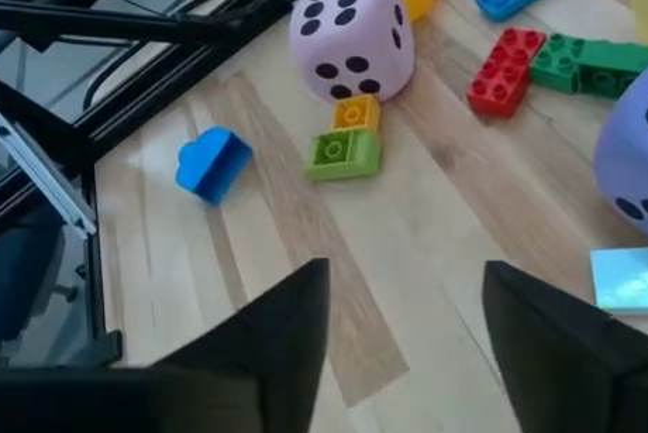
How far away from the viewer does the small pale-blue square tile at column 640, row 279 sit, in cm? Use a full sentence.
The small pale-blue square tile at column 640, row 279 has a depth from the camera of 23.1cm.
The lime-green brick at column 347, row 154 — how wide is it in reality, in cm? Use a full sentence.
The width across the lime-green brick at column 347, row 154 works out to 3.6cm.
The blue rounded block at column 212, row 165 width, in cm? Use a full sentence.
For the blue rounded block at column 212, row 165, the width is 5.6cm.
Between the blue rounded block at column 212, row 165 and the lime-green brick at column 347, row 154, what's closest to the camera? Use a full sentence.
Between the blue rounded block at column 212, row 165 and the lime-green brick at column 347, row 154, the one closer to the camera is the lime-green brick.
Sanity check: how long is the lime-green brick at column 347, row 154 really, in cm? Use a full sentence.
Along its longest axis, the lime-green brick at column 347, row 154 measures 5.4cm.
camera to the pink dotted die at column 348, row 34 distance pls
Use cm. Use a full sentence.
In camera coordinates, the pink dotted die at column 348, row 34 has a depth of 32.3cm.
